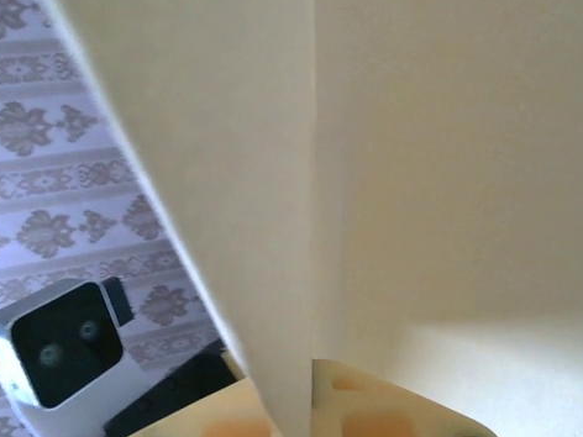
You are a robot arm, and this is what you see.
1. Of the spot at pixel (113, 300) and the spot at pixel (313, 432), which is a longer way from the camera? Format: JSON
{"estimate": "spot at pixel (113, 300)"}
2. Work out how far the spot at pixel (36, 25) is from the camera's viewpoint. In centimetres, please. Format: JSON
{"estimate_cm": 57.4}
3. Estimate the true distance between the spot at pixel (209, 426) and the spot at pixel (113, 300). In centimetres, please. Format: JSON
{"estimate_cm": 17.0}
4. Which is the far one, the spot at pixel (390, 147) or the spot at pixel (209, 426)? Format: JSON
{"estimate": "spot at pixel (390, 147)"}
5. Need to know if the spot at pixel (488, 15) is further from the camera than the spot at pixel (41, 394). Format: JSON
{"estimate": false}
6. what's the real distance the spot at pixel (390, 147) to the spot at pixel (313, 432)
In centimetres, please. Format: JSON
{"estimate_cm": 12.5}
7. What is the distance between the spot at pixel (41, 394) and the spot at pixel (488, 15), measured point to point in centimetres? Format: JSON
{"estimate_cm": 22.1}
